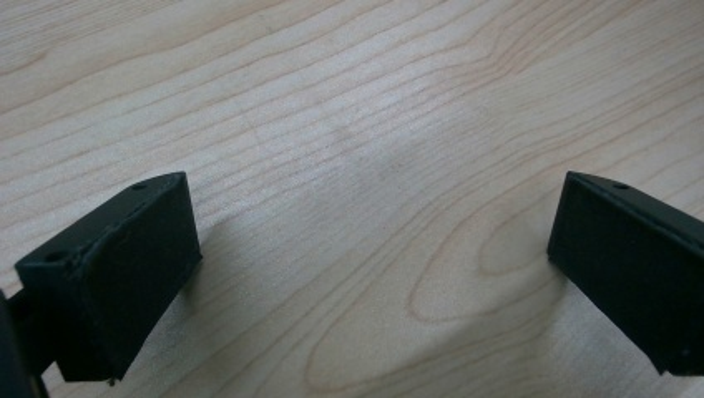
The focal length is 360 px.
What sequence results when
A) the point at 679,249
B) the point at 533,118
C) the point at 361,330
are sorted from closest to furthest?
the point at 679,249 < the point at 361,330 < the point at 533,118

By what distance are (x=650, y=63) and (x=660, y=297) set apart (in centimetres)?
12.0

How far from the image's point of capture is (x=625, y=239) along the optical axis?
70 millimetres

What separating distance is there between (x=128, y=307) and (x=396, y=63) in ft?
0.38

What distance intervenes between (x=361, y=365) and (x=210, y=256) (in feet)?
0.18

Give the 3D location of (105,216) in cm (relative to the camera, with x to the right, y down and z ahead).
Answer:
(-4.4, 0.3, 6.4)

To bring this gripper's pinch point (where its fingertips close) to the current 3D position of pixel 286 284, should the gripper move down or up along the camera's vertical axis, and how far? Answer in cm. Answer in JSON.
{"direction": "down", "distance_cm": 3.0}

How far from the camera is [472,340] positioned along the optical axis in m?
0.10

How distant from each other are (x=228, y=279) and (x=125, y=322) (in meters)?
0.05

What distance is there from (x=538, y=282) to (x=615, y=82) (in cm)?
8.6

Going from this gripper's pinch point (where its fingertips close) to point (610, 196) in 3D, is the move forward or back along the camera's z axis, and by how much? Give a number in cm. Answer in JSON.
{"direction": "back", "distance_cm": 3.4}

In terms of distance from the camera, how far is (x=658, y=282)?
0.06m

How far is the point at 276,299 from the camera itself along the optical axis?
0.351 ft

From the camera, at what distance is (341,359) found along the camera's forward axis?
0.334 ft

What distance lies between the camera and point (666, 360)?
0.210 feet

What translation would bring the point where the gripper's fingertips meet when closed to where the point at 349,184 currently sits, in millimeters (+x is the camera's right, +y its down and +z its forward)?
(-6, 0, 12)

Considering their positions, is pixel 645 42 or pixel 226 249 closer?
pixel 226 249

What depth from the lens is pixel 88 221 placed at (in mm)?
64

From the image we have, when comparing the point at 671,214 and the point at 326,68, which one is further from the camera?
the point at 326,68

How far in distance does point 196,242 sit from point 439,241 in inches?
2.80

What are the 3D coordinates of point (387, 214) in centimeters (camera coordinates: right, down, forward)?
(1.1, 0.5, 11.7)

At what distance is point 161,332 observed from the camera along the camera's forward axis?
4.06 inches

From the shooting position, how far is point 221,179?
0.12 m

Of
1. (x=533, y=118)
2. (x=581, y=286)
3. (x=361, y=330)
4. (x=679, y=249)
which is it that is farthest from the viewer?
(x=533, y=118)

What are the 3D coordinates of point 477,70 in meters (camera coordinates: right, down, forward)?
(0.047, -0.049, 0.136)

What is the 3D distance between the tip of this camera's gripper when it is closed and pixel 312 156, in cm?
2.6
